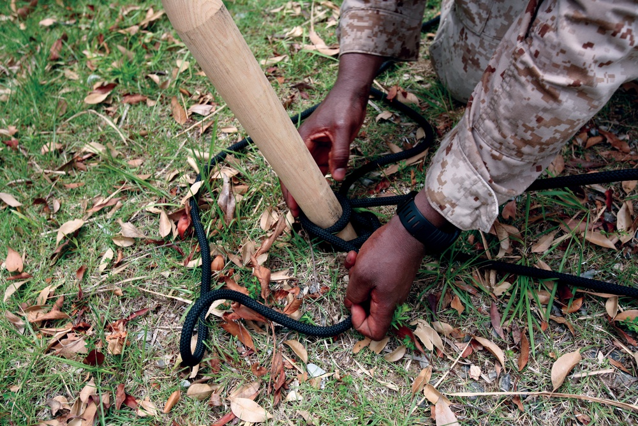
Along the camera's viewing axis, the black wristwatch is 23.5 in out.
The z-distance from the camera to the dry brown leaf at (226, 200) is 29.7 in.
Measured from the camera, the farther of pixel (535, 140) and pixel (530, 352) is pixel (530, 352).
Comparing how far pixel (439, 208) and pixel (32, 45) are from the camera, the farther is pixel (32, 45).
The vector from pixel (32, 45) to pixel (439, 208) has a length of 31.5 in.
